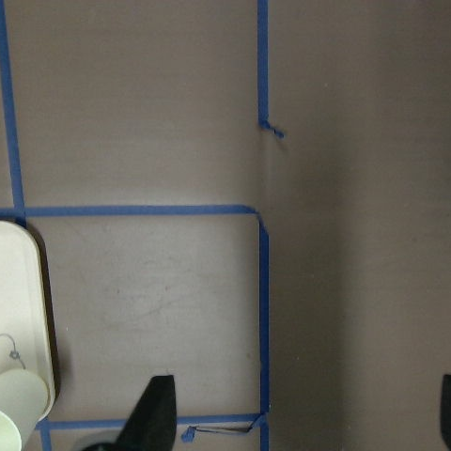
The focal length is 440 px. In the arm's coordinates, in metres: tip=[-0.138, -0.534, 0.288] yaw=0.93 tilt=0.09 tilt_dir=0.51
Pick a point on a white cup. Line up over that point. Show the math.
White cup: at (11, 401)
Where the gripper would land: (270, 241)
Offset right in the picture ≈ -0.244 m
Offset up in the picture ≈ -0.128 m
Picture right, in the arm's axes = (cos(yaw), sin(yaw)) = (cos(0.93), sin(0.93)) = (0.598, 0.802)
Picture up, in the arm's axes = (-sin(yaw), cos(yaw)) = (-0.802, 0.598)
Move = offset right × picture right + offset up × picture up = -0.244 × (0.598, 0.802) + (-0.128) × (-0.802, 0.598) = (-0.043, -0.272) m
New position = tip + move = (-0.138, -0.534) + (-0.043, -0.272) = (-0.181, -0.806) m
Distance to move = √((-0.043)² + (-0.272)²) = 0.275 m
Lined up before moving (within 0.02 m)? 0.275 ≥ 0.02, so no
